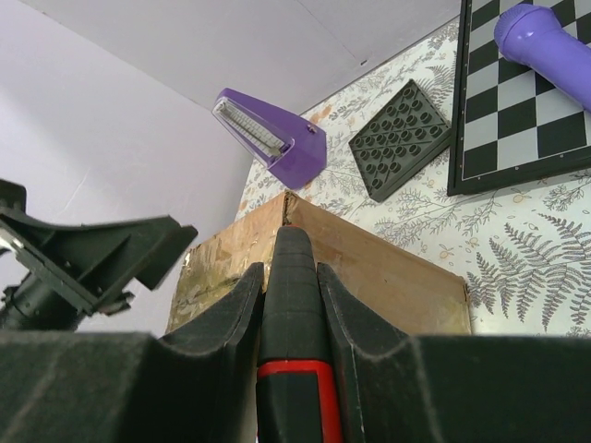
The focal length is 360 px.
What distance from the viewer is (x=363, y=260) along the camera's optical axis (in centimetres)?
25.4

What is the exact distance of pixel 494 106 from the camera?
376 millimetres

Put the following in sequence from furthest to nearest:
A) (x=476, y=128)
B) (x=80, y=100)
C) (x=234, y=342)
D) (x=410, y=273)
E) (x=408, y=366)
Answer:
(x=80, y=100), (x=476, y=128), (x=410, y=273), (x=234, y=342), (x=408, y=366)

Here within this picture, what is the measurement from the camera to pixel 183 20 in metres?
0.68

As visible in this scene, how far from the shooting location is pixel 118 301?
0.950 feet

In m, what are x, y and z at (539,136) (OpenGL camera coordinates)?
(0.221, 0.081, -0.324)

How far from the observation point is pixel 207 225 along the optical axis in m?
0.88

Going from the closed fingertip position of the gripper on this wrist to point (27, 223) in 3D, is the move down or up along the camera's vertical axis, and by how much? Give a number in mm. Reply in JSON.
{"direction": "up", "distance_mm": 20}

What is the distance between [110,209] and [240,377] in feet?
2.53

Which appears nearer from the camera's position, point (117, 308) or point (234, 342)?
point (234, 342)

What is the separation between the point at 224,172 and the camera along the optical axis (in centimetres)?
92.6

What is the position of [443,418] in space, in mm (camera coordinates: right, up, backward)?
(13, -17, -32)

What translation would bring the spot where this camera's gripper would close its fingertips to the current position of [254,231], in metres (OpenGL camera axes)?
(-0.027, 0.015, -0.102)

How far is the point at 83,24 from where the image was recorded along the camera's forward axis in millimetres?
745

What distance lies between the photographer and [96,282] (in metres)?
0.27

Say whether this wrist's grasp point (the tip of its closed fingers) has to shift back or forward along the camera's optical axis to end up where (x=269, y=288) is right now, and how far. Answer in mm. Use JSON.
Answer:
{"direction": "back", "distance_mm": 34}

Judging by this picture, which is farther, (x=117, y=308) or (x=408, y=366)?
(x=117, y=308)

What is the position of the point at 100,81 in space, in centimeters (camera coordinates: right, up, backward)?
(-42.3, 31.1, -77.6)

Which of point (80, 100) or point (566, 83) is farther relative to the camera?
point (80, 100)

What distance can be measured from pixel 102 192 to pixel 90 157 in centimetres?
7.6

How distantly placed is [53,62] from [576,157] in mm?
885

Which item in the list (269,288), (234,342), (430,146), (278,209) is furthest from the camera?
(430,146)

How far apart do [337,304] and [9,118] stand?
818 millimetres

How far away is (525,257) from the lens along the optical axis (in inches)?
12.42

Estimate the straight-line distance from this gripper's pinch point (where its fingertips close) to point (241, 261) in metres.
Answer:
0.10

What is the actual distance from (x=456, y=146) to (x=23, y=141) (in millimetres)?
747

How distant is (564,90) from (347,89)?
0.42m
